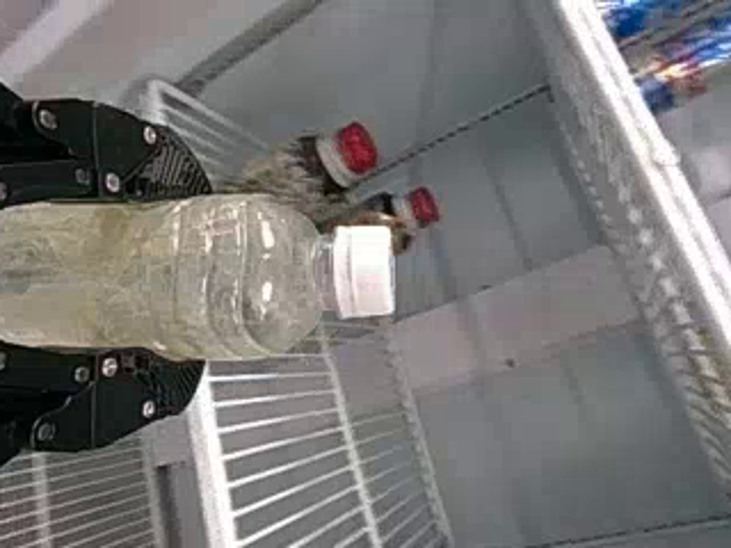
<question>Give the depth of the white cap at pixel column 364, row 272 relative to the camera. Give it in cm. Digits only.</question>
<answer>15.5</answer>
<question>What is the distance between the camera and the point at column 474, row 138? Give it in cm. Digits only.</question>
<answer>62.4</answer>
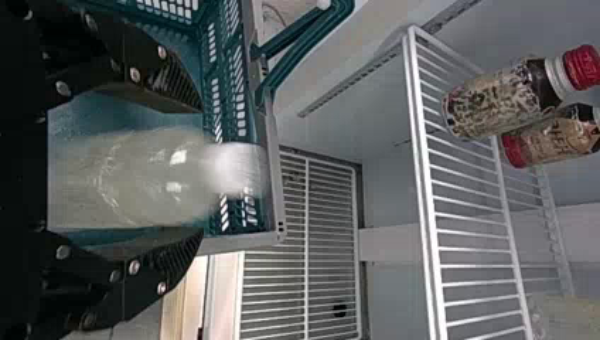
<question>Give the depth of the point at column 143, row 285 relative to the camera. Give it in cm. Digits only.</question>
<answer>12.5</answer>
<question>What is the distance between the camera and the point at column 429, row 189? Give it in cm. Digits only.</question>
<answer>30.0</answer>
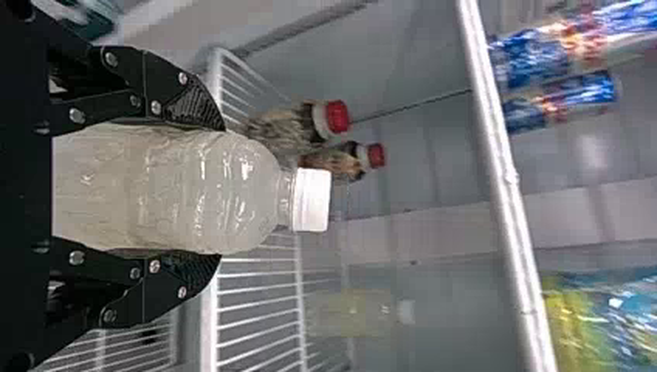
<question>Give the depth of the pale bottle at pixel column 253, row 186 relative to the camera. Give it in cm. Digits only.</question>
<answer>15.0</answer>
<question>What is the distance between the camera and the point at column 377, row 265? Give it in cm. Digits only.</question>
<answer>61.6</answer>
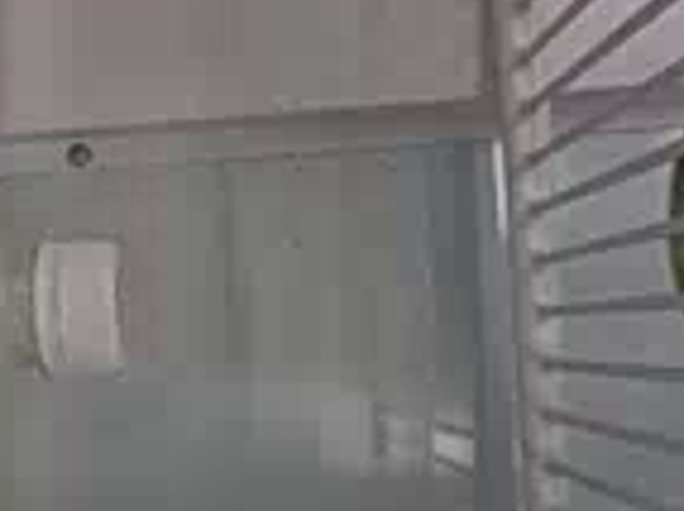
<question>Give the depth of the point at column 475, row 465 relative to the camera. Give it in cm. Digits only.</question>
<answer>39.1</answer>
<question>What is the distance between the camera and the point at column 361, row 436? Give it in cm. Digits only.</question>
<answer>38.8</answer>
